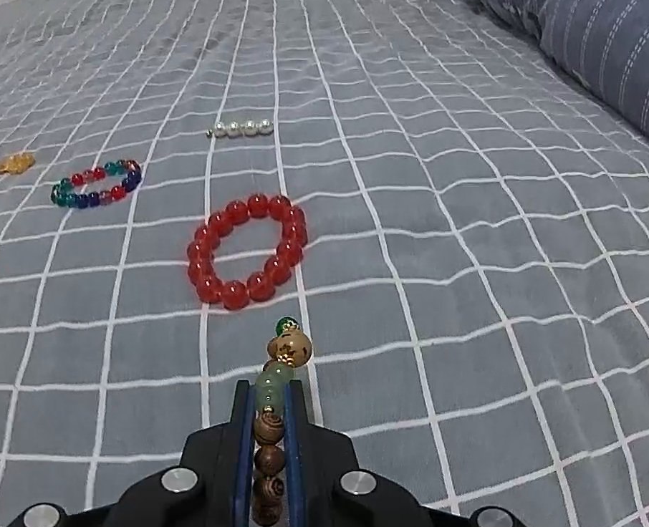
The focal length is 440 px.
Prompt: I'd like the distance from the camera to the spot at pixel (16, 499).
[A] 224 millimetres
[B] 372 millimetres
[C] 81 millimetres
[D] 134 millimetres
Response: D

Prompt: Who is nearer to the camera, the spot at pixel (556, 515) or the spot at pixel (365, 99)?
[A] the spot at pixel (556, 515)
[B] the spot at pixel (365, 99)
Response: A

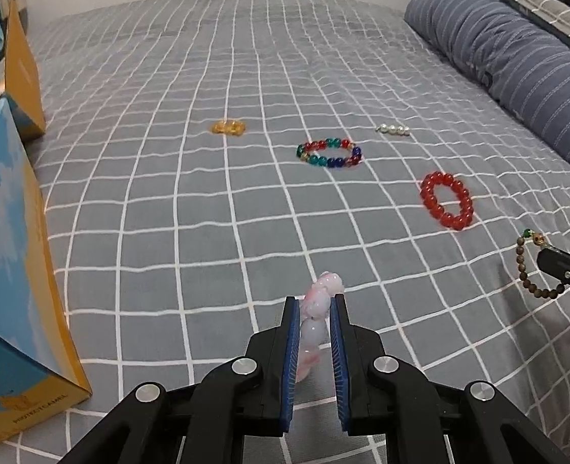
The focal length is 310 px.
Prompt: I'd like the distance from the camera to the spot at pixel (74, 95).
[A] 439 millimetres
[B] 149 millimetres
[C] 256 millimetres
Response: A

Prompt: Who is nearer to the camera, the spot at pixel (467, 446) or the spot at pixel (478, 63)?
[A] the spot at pixel (478, 63)
[B] the spot at pixel (467, 446)
Response: B

